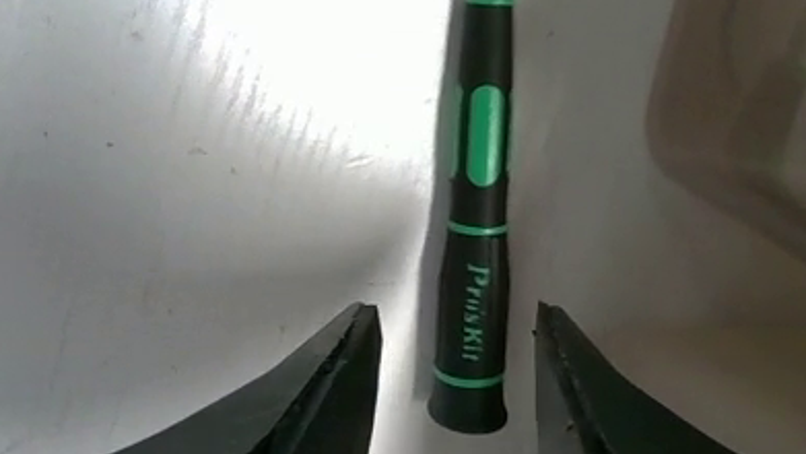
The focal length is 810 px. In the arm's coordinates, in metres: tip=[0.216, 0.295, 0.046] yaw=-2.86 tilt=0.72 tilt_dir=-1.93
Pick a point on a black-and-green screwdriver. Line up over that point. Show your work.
Black-and-green screwdriver: at (473, 279)
Where the gripper would land: (388, 264)
Offset right in the image ≈ 0.014 m
Offset up in the image ≈ -0.001 m
Image right, in the arm's axes = (cos(yaw), sin(yaw)) = (cos(-2.86), sin(-2.86)) = (-0.961, -0.278)
Image up, in the arm's axes = (-sin(yaw), cos(yaw)) = (0.278, -0.961)
Move = offset right × image right + offset up × image up = 0.014 × (-0.961, -0.278) + (-0.001) × (0.278, -0.961) = (-0.014, -0.003) m
Target = tip + move = (0.216, 0.295) + (-0.014, -0.003) = (0.202, 0.292) m
Distance to move = √((-0.014)² + (-0.003)²) = 0.014 m
Lined up before moving (within 0.02 m)? 0.014 < 0.02, so yes
